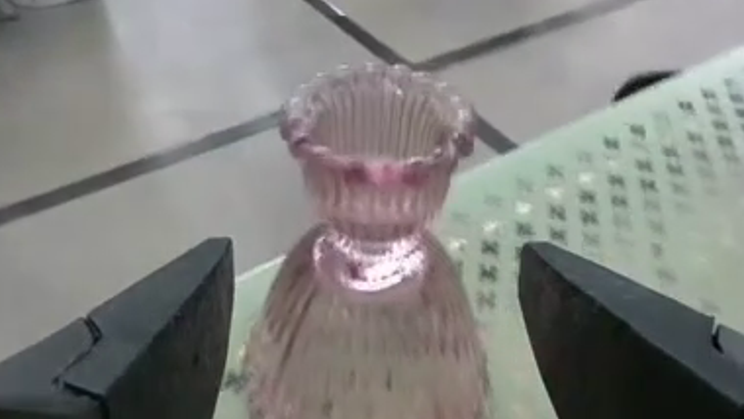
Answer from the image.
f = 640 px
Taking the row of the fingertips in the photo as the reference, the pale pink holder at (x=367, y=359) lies below it.
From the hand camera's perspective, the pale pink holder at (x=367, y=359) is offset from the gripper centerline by 35 mm down.
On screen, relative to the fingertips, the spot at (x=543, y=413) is lower.
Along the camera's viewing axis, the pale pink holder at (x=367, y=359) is 146 mm out.
